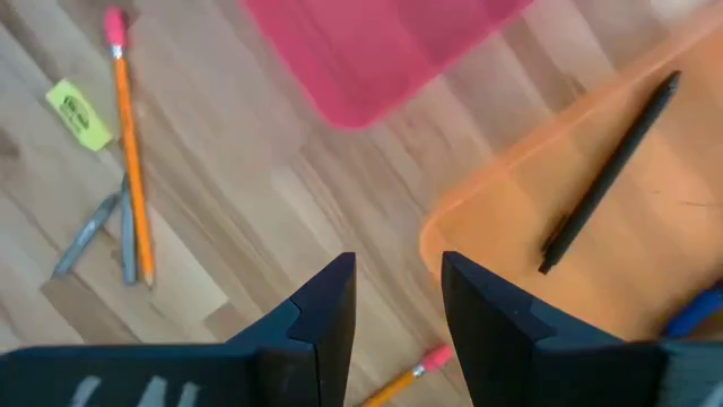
Prompt: In image terms, is the needed movement of the black pen @ (610,170) to the left or to the right to align it with the gripper?
Response: Left.

Prompt: For lining up with the orange bin @ (588,227), which lateral direction is correct for the gripper?
Response: Right.

Prompt: Would going 8 inches forward leave the gripper's fingertips short of the orange bin @ (588,227)? Return a boolean.
Response: False

Prompt: gripper goes 2.5 inches forward, fingertips short of the black pen @ (610,170)? Return a boolean.
Response: True

